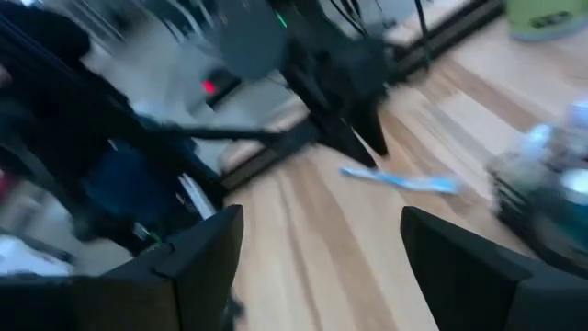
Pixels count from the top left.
> Advance the TCP 10 cm along its approach direction: would it remain short of the plastic-wrapped toothbrush at column 442, row 184? (yes/no)
yes
> Left or right: which way must the jaws travel to line up with the plastic-wrapped toothbrush at column 442, row 184?
right
